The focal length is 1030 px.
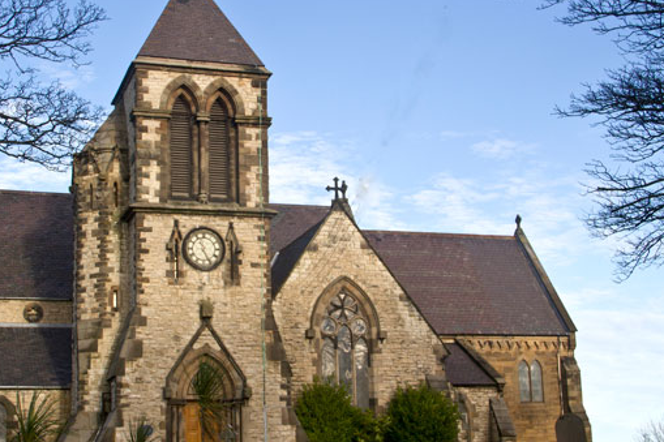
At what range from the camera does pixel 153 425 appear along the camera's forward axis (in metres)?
32.8

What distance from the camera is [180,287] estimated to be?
1362 inches

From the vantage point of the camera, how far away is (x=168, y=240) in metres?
34.9

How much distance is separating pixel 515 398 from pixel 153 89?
2082 cm

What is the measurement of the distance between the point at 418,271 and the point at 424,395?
36.5ft

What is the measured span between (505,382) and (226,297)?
48.8 ft

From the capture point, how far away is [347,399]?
3644cm

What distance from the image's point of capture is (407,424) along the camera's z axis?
36.6 meters

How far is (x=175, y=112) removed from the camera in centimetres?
3639

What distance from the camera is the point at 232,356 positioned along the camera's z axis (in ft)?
113

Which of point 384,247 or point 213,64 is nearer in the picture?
point 213,64

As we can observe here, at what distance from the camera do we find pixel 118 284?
118 feet

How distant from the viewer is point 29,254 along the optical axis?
133 ft

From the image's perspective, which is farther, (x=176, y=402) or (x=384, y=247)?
(x=384, y=247)

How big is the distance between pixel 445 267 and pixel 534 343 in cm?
548

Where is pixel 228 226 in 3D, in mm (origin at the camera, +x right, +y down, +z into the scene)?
(-3599, 181, 35785)

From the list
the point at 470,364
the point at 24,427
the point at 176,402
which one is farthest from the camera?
the point at 470,364

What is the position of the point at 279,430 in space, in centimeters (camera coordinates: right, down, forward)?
(-173, 698, 3397)

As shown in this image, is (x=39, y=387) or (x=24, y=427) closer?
(x=24, y=427)

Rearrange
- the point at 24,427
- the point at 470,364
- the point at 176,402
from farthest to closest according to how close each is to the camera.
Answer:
1. the point at 470,364
2. the point at 176,402
3. the point at 24,427

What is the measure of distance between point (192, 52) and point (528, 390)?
2094cm

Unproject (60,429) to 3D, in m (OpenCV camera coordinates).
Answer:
(-9.19, 7.07, 34.28)

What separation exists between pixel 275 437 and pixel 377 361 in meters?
5.89
